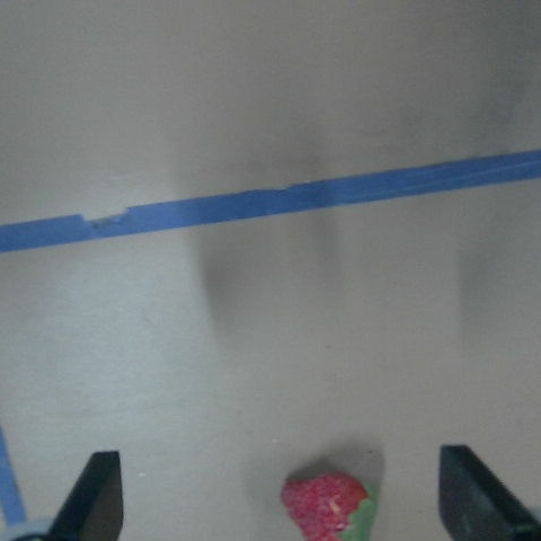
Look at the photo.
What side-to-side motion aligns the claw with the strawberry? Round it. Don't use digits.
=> right by two centimetres
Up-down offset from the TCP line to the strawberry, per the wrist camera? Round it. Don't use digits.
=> down by three centimetres
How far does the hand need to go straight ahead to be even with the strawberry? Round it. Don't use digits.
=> three centimetres
